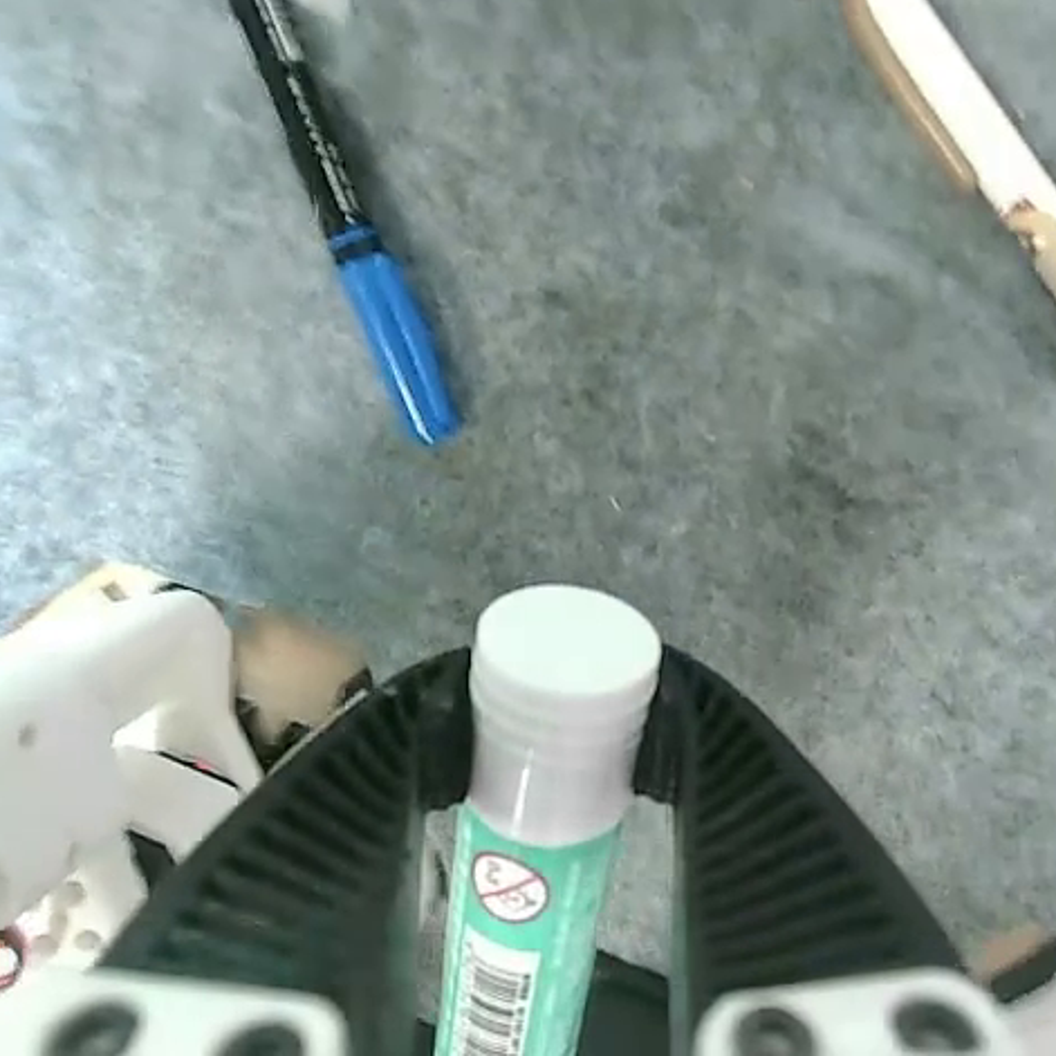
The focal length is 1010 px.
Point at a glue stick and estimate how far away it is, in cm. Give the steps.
Pixel: (563, 653)
Endpoints: (461, 815), (617, 834)
Size in pixels = √((617 - 461)² + (834 - 815)²) = 157 px
Real size ≈ 1.9 cm
Distance from the camera = focal length · real size / size in pixels = 1010 · 1.9 / 157 = 12.2 cm
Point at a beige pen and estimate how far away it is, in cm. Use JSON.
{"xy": [893, 23], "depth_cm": 18.4}
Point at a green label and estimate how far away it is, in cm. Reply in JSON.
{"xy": [523, 909], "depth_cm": 12.7}
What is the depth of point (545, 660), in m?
0.12
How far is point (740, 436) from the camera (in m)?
0.22
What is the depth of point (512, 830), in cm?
12.1
